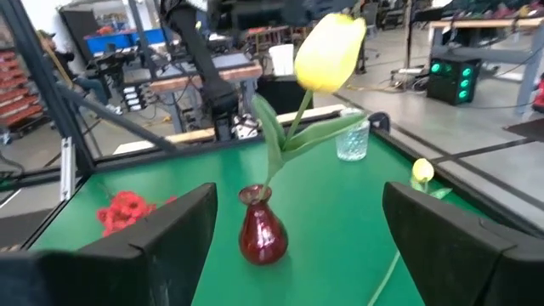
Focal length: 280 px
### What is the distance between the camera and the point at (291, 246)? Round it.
It's roughly 39 cm from the lens.

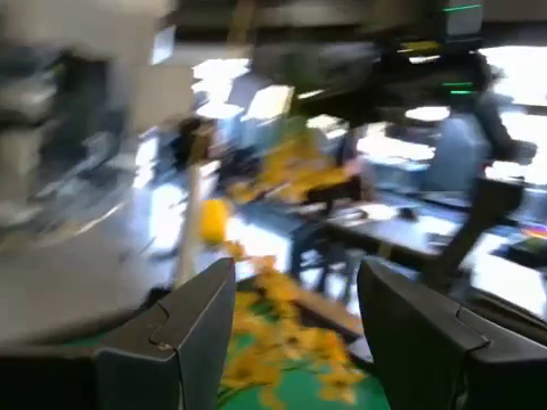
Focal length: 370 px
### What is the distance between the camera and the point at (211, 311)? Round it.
It's roughly 7 cm from the lens.

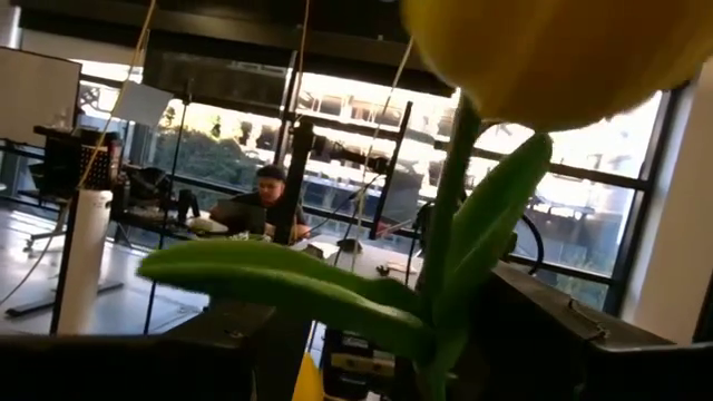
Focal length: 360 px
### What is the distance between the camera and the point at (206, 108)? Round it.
It's roughly 333 cm from the lens.

